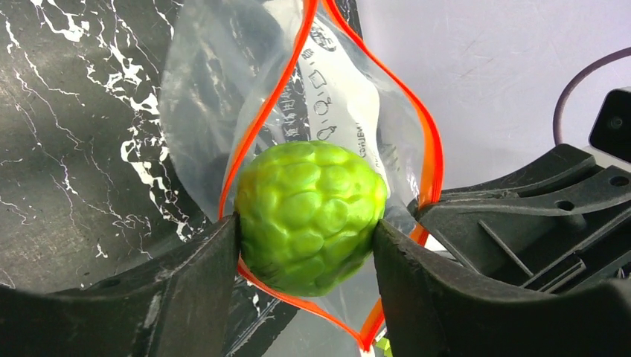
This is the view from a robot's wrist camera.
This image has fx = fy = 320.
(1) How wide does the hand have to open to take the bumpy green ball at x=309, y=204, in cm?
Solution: about 6.1 cm
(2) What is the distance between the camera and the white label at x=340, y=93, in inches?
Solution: about 6.0 in
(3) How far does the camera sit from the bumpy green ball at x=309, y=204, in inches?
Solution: about 5.0 in
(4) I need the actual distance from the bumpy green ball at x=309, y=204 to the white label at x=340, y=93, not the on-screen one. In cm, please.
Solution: about 5.9 cm
